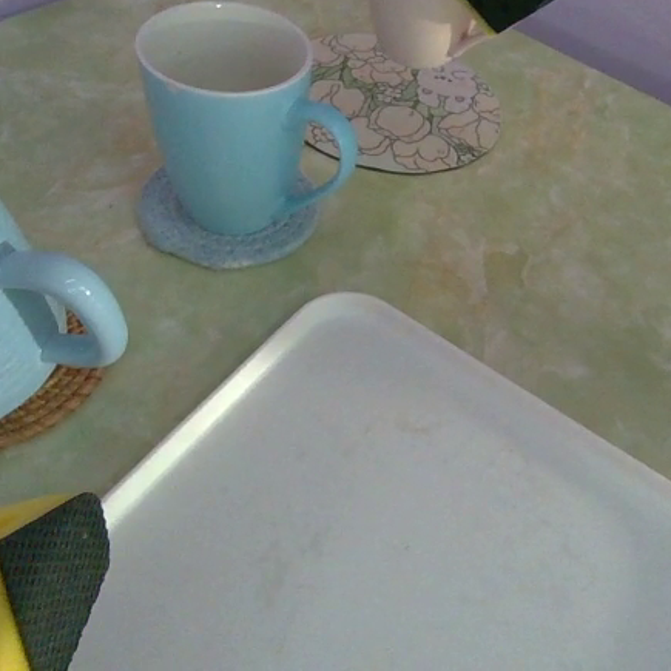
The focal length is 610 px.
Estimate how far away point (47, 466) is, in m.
0.264
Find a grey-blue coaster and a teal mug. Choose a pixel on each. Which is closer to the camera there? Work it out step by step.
Grey-blue coaster: at (204, 233), depth ~ 35.4 cm
Teal mug: at (235, 131), depth ~ 28.3 cm
Depths: 28.3 < 35.4
Answer: teal mug
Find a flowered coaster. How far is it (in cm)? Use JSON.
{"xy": [412, 124], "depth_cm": 45.9}
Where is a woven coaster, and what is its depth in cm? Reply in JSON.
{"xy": [26, 417], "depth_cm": 27.2}
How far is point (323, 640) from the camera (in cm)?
23.8
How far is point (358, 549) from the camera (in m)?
0.262
